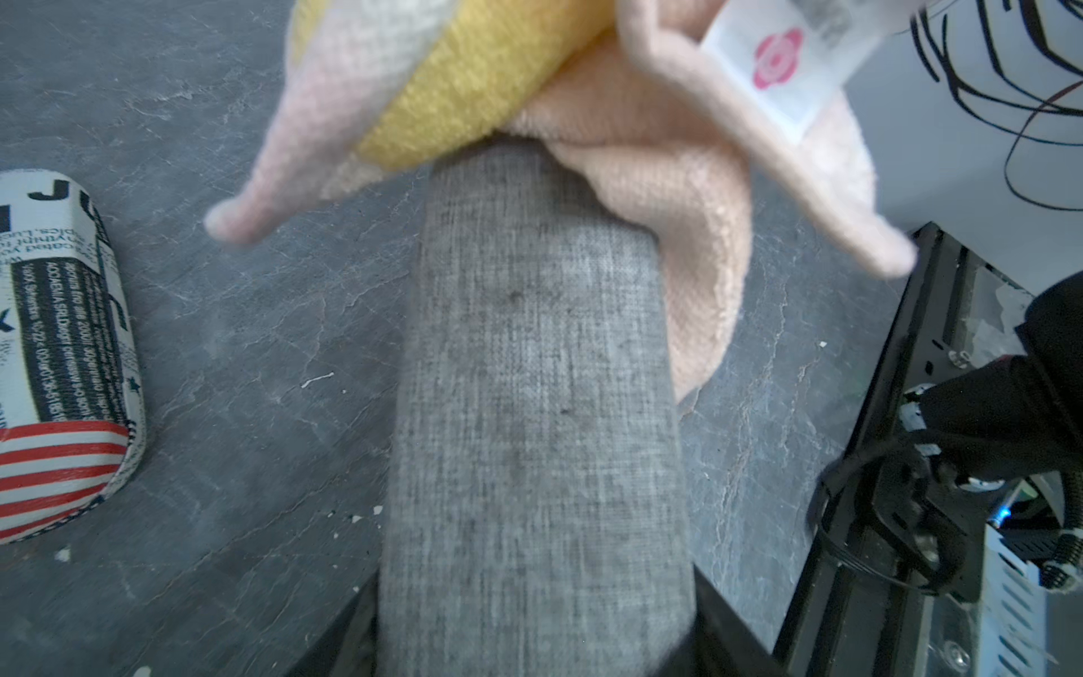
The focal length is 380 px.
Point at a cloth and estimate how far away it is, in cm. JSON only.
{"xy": [536, 567], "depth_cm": 6.7}
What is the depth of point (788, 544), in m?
0.216
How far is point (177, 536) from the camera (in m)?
0.153
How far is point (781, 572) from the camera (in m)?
0.208
